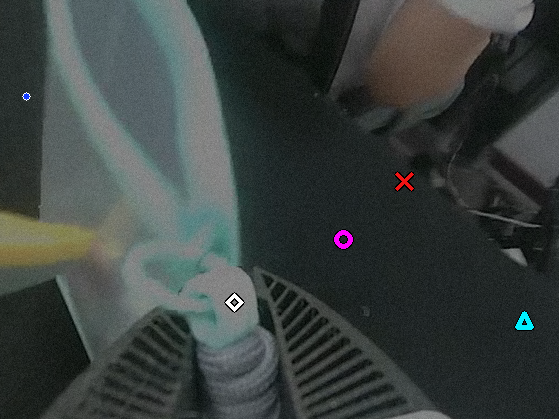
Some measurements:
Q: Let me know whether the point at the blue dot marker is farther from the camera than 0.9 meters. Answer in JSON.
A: {"estimate": false}
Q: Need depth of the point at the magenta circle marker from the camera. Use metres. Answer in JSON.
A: {"estimate_m": 0.420}
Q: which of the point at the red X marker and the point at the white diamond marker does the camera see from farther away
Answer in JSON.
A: {"estimate": "point at the red X marker"}
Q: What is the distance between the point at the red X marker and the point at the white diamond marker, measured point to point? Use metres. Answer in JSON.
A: {"estimate_m": 0.411}
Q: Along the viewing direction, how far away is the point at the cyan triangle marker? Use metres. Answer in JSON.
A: {"estimate_m": 0.456}
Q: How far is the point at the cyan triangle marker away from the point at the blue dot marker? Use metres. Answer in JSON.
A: {"estimate_m": 0.460}
